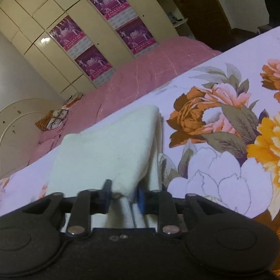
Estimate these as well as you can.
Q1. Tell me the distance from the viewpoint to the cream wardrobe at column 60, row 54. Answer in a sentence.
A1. It's 6.4 ft away.

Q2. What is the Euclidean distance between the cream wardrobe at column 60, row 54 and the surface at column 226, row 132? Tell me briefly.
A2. Somewhere around 8.4 ft.

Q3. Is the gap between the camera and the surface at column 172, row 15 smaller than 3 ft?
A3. Nope.

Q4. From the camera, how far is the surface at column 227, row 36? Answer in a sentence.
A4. The depth is 6.8 ft.

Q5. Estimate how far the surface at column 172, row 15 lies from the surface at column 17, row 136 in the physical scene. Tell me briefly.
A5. roughly 9.2 ft

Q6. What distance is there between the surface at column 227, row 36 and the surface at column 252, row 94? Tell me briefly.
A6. About 9.7 ft.

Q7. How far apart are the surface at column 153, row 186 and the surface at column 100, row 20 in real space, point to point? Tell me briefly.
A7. Straight line: 7.9 ft.

